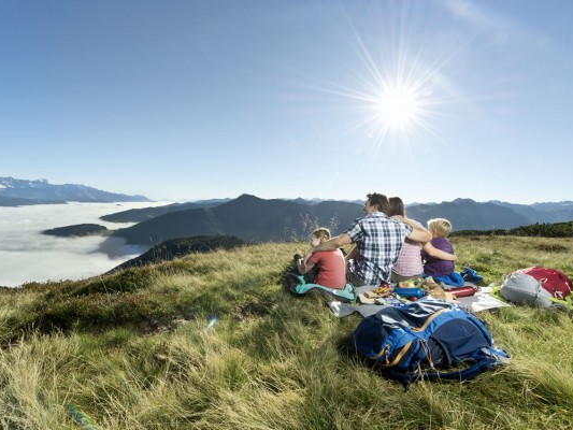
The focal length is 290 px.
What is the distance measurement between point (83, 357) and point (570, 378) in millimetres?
4966

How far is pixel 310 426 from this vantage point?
2138 mm

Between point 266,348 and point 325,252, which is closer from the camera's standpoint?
point 266,348

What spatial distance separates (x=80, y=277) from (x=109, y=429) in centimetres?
1106

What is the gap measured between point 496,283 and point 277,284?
533cm

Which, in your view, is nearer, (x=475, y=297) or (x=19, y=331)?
(x=19, y=331)

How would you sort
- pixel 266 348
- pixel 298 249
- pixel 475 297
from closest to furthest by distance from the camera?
pixel 266 348 < pixel 475 297 < pixel 298 249

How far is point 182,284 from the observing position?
6995 millimetres

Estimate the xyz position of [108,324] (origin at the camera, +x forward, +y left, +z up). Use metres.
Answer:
(5.19, 3.09, -1.91)

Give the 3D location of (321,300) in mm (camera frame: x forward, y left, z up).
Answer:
(5243, -659, -1573)

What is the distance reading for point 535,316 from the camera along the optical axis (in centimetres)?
447

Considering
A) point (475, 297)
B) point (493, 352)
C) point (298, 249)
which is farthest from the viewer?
point (298, 249)

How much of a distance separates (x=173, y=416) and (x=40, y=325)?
403 cm

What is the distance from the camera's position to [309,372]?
9.23 ft

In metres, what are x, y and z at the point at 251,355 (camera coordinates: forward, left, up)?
(3.48, 0.42, -1.69)

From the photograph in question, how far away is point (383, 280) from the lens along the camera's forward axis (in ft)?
20.1

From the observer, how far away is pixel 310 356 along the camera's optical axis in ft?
10.7

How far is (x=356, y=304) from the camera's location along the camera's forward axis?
5.19m

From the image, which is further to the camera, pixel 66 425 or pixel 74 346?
pixel 74 346

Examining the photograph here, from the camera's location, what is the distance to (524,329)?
3997 millimetres

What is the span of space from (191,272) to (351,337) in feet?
21.2

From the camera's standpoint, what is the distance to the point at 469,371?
266cm

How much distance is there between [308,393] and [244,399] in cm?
55
